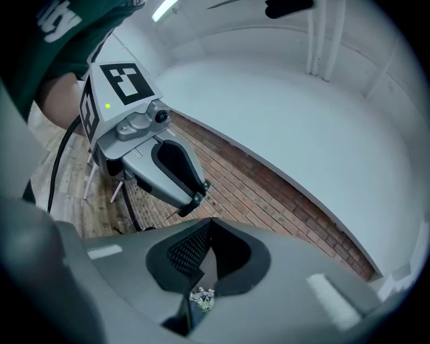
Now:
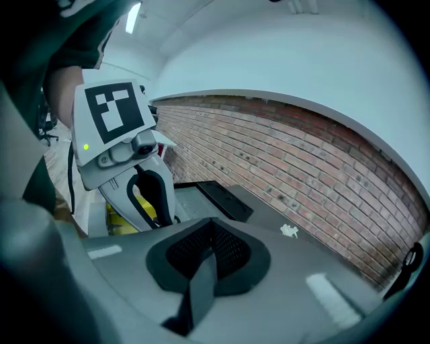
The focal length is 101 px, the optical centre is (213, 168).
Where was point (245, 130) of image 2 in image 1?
[218, 176]
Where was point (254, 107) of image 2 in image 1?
[233, 156]
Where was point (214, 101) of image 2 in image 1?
[199, 131]
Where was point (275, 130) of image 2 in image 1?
[246, 186]
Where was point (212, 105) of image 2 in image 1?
[196, 135]
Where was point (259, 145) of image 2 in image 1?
[227, 195]
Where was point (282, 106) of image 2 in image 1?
[259, 165]
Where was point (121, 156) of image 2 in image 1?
moved
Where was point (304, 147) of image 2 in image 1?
[266, 209]
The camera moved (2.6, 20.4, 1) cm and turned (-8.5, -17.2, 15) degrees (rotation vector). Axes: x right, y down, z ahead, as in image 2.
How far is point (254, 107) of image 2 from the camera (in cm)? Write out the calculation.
Match in image 1: (233, 156)
Lens distortion: too large to triangulate
Depth by eye ≈ 71.8 cm
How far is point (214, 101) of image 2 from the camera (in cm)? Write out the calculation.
Match in image 1: (199, 131)
Lens distortion: too large to triangulate
Depth by eye ≈ 99.7 cm
